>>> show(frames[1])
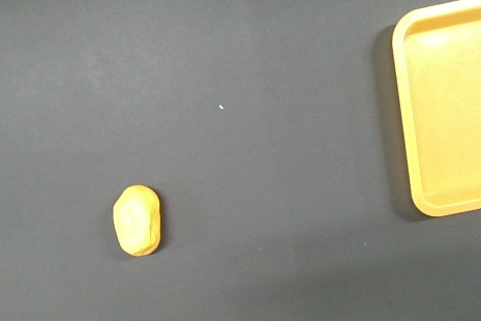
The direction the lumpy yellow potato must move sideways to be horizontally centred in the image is right.
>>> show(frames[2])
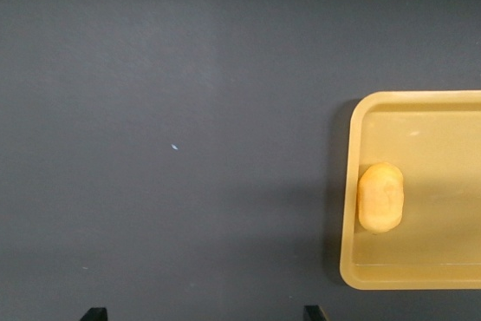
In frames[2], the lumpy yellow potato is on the right.
